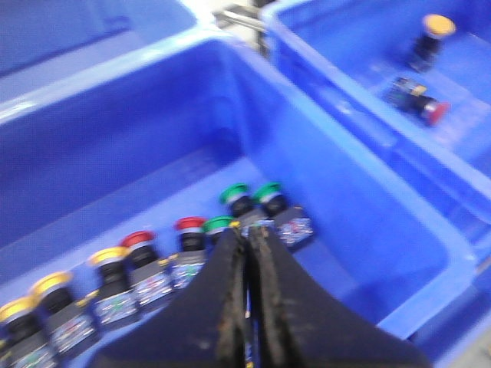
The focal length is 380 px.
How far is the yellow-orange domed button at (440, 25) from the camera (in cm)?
58.8
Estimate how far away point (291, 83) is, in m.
0.35
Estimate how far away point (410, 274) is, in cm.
30.9
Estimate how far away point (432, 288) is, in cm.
23.8
